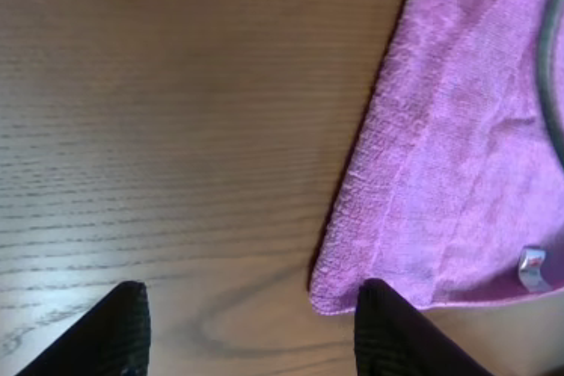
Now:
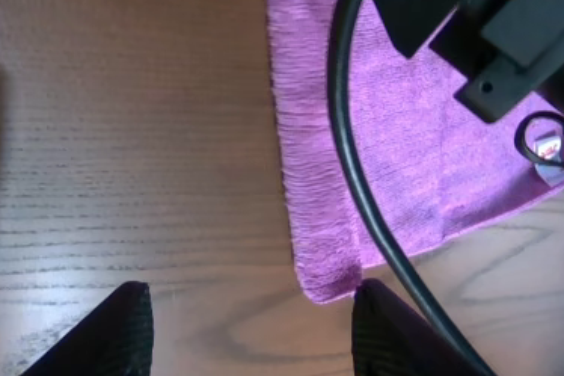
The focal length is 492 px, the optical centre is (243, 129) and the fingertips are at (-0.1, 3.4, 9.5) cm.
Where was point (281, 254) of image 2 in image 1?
[256, 246]
